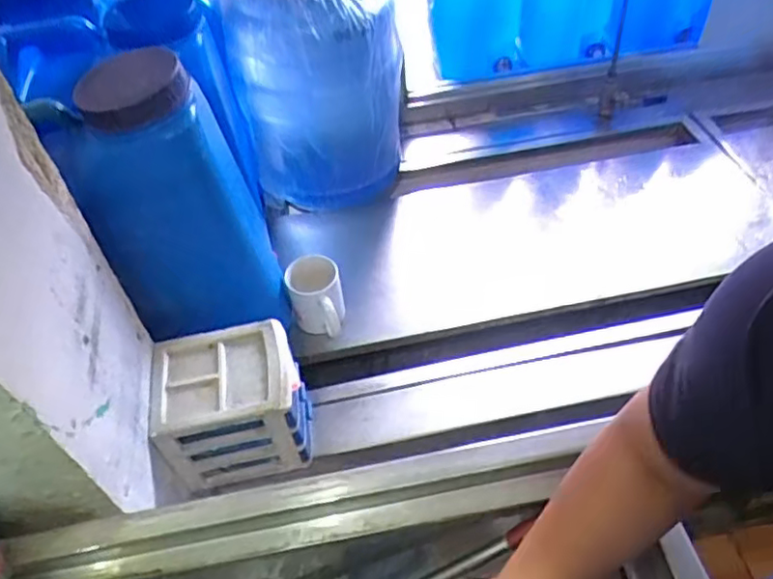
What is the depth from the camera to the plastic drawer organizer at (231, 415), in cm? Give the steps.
Edge pixels: (149, 426), (307, 390)
Real size across the line of sight ≈ 20.6 cm
Apparent size = √((307 − 149)² + (426 − 390)²) = 162 px
Focal length ≈ 630 px
Distance from the camera = focal length × real size / apparent size = 630 × 20.6 / 162 = 80.1 cm
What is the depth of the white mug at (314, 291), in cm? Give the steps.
Edge pixels: (309, 254), (322, 334)
Real size across the line of sight ≈ 12.3 cm
Apparent size = √((322 − 309)² + (334 − 254)²) = 81 px
Distance from the camera = focal length × real size / apparent size = 630 × 12.3 / 81 = 95.7 cm
